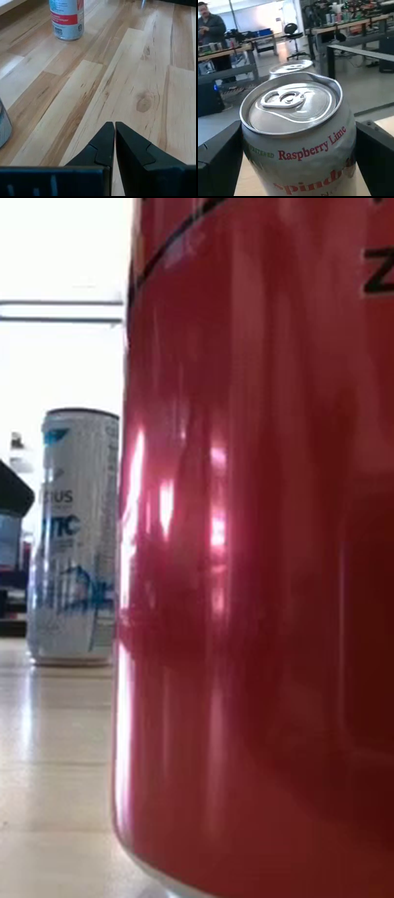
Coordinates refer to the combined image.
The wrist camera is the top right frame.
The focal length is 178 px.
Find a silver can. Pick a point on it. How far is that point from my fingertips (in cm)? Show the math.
Where the fingertips would meet: at (301, 128), depth ≈ 10.9 cm
Silver can: at (297, 135), depth ≈ 7.6 cm
Forward = object depth - fingertip depth = 7.6 - 10.9 = -3.3 cm
Right of the fingertips ≈ -0.5 cm
Down from the fingertips ≈ -0.2 cm
Total distance = √(forward² + right² + down²) = √((-3.3)² + (-0.5)² + (-0.2)²) = 3.3 cm
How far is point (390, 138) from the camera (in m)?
0.079
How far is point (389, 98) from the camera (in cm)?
216.9
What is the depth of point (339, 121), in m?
0.082
